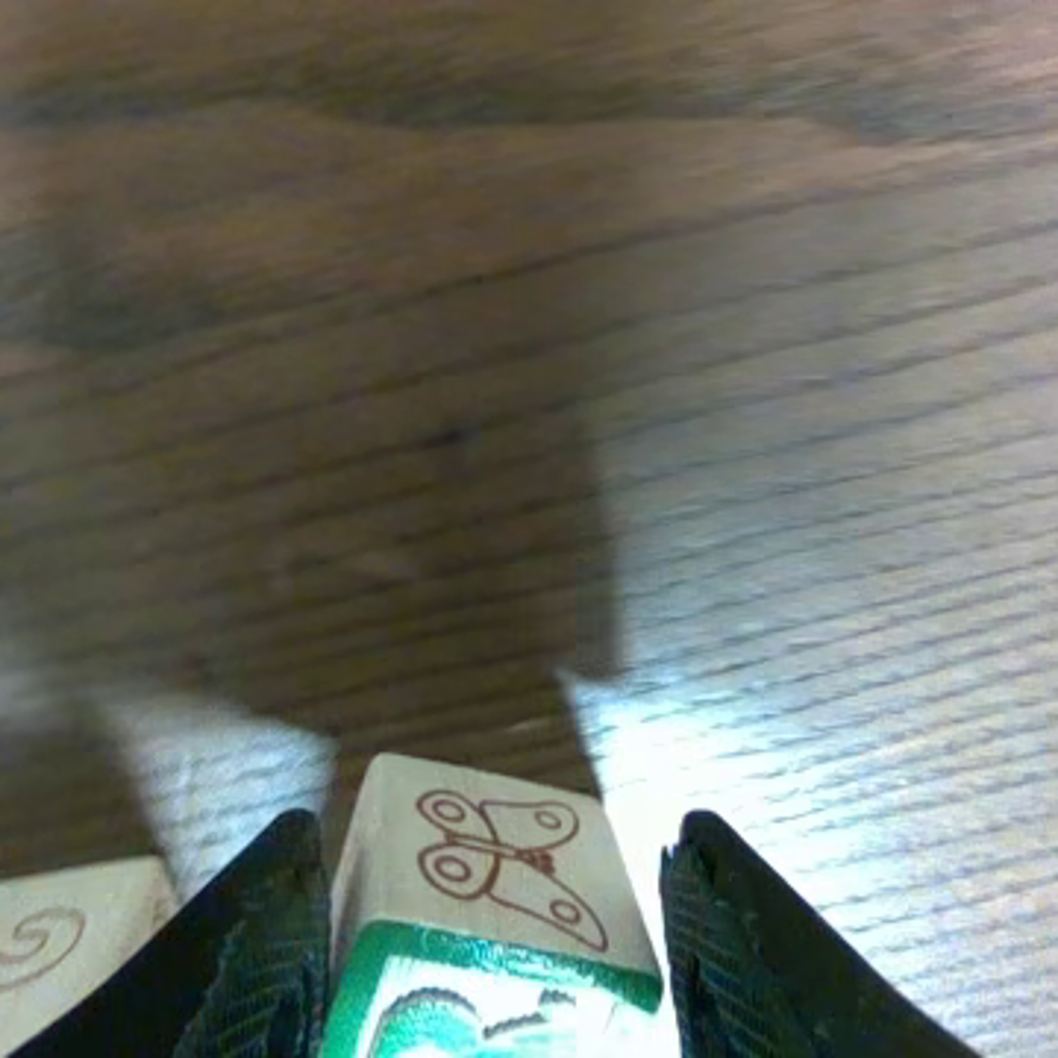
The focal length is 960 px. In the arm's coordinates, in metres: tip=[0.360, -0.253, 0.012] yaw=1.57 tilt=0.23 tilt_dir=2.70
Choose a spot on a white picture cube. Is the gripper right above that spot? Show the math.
White picture cube: pixel (492, 944)
Spot straight below the gripper: (479, 868)
Gap right in the picture ≈ 0.000 m
Gap up in the picture ≈ 0.000 m
Picture right, in the arm's axes = (cos(yaw), sin(yaw)) = (cos(1.57), sin(1.57)) = (0.001, 1.000)
Picture up, in the arm's axes = (-sin(yaw), cos(yaw)) = (-1.000, 0.001)
Move = gap right × picture right + gap up × picture up = 0.000 × (0.001, 1.000) + 0.000 × (-1.000, 0.001) = (0.000, 0.000) m
Goal = tip + move = (0.360, -0.253) + (0.000, 0.000) = (0.360, -0.253) m
Distance to move = √(0.000² + 0.000²) = 0.000 m
Lined up (within 0.02 m)? 0.000 < 0.02, so yes
